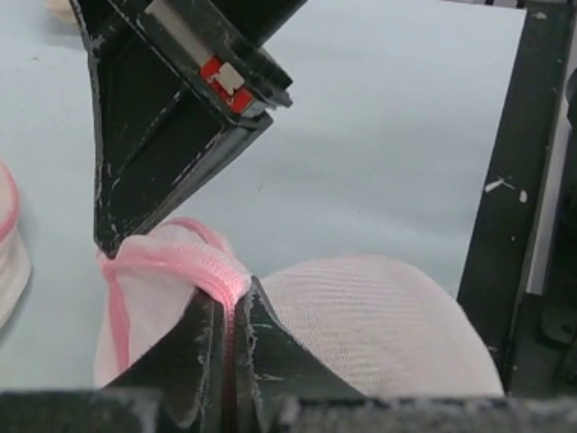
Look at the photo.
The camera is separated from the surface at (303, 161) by 19 in.
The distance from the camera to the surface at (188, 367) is 3 in.
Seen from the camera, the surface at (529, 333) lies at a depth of 15 in.
